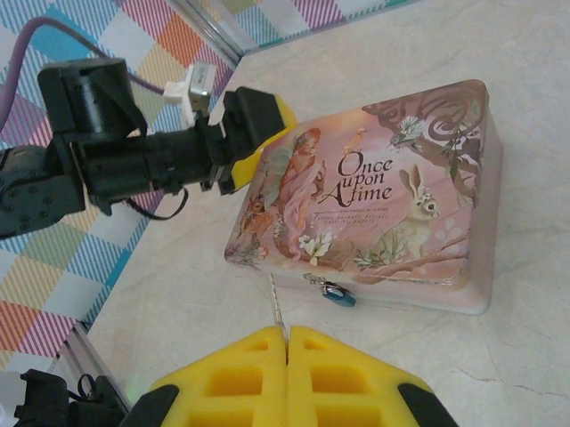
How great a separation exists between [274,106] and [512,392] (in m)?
0.298

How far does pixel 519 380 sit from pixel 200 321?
0.375m

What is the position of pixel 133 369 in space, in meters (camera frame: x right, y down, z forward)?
(-0.229, 0.241, 0.539)

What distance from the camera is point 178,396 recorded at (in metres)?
0.061

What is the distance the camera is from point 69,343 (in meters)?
0.715

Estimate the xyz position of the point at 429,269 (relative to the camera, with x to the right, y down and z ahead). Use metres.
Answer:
(0.101, 0.037, 0.236)

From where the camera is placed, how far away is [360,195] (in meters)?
0.305

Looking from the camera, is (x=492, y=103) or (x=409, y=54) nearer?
(x=492, y=103)

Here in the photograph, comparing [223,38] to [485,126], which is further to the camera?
[223,38]

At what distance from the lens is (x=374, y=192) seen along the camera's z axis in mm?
297

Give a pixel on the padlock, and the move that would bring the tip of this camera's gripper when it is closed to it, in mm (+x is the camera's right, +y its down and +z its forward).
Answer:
[338, 296], offset (53, 42, 235)

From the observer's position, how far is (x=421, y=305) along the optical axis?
30.7cm

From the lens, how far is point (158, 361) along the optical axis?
1.669ft

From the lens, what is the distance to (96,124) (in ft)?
0.957

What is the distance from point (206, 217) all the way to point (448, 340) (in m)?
0.431

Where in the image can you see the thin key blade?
[277,309]

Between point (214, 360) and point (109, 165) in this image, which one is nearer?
point (214, 360)

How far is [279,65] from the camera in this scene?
27.66 inches

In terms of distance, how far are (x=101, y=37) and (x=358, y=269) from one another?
0.725m
